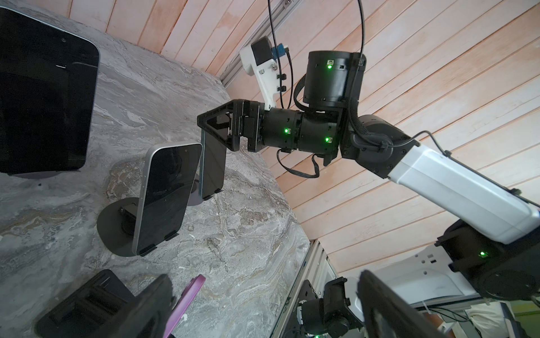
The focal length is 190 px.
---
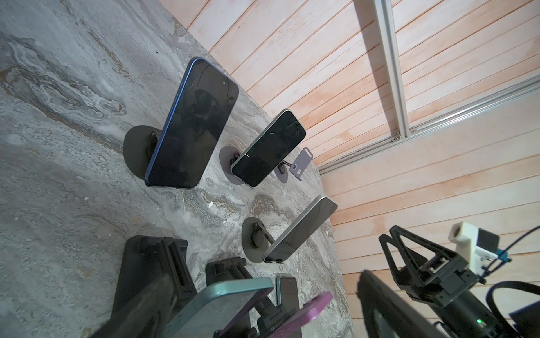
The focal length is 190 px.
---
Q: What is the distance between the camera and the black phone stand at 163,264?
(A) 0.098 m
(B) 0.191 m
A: B
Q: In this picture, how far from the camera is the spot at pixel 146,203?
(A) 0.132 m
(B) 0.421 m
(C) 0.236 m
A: C
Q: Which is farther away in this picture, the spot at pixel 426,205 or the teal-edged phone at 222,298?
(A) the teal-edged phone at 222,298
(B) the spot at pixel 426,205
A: B
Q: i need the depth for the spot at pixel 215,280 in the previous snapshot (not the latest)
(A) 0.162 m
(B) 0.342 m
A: B
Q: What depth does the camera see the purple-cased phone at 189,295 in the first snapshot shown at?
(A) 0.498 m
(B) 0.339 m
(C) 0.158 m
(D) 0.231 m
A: C
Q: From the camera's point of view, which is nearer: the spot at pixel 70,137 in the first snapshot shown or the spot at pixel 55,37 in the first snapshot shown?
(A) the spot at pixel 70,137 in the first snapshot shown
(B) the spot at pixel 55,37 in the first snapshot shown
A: B
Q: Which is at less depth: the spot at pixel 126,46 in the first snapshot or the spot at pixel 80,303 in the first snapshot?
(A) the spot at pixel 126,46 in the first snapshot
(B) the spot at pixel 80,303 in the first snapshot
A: B
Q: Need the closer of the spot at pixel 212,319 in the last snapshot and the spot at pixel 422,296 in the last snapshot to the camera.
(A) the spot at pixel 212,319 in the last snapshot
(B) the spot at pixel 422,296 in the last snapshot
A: A
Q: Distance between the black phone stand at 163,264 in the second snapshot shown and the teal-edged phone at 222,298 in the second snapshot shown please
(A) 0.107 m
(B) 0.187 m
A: A
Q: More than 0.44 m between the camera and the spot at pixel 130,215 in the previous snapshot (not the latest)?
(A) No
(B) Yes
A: A
